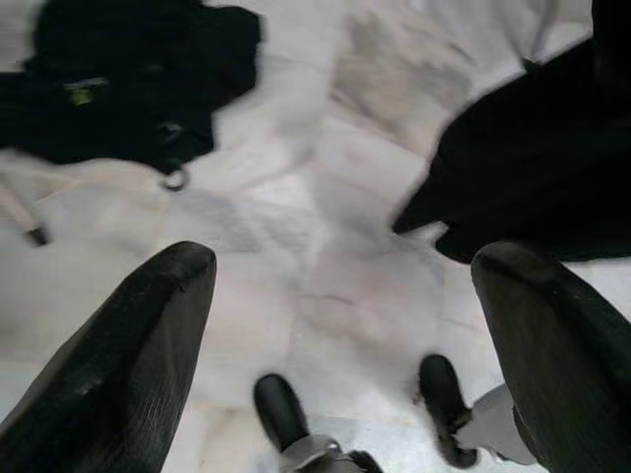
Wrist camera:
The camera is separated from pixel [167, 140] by 66.8 cm.
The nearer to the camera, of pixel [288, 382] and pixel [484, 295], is pixel [484, 295].
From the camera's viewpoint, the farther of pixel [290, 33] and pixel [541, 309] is pixel [290, 33].
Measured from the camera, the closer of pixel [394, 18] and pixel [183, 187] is pixel [183, 187].
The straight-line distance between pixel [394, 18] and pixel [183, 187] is 56.9 cm.
